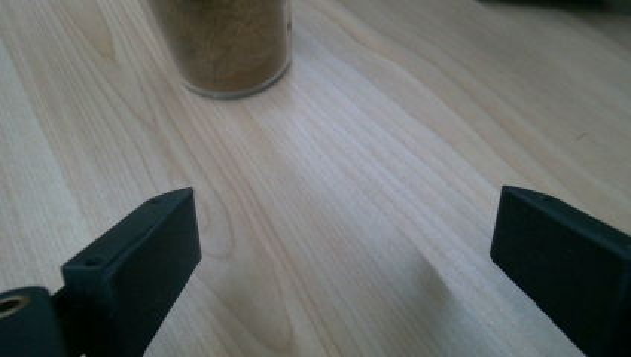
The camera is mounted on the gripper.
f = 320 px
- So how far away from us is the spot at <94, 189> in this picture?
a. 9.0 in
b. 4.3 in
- b. 4.3 in
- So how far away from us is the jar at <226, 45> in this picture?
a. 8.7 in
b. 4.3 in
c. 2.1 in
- b. 4.3 in
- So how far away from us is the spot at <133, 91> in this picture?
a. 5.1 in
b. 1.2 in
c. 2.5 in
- a. 5.1 in
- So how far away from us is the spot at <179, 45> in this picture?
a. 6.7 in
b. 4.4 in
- b. 4.4 in
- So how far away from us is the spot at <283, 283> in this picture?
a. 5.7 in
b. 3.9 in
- b. 3.9 in
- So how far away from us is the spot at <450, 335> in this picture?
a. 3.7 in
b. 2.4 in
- a. 3.7 in
